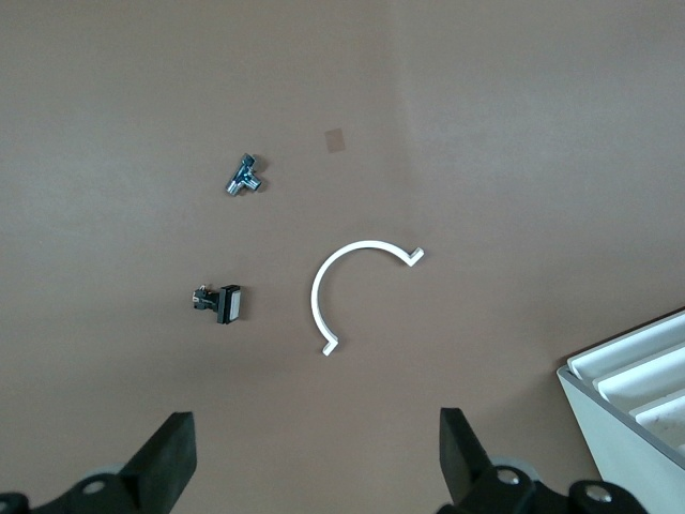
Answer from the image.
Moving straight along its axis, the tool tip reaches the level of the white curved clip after 0.406 m.
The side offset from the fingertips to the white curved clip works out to 0.098 m to the right.
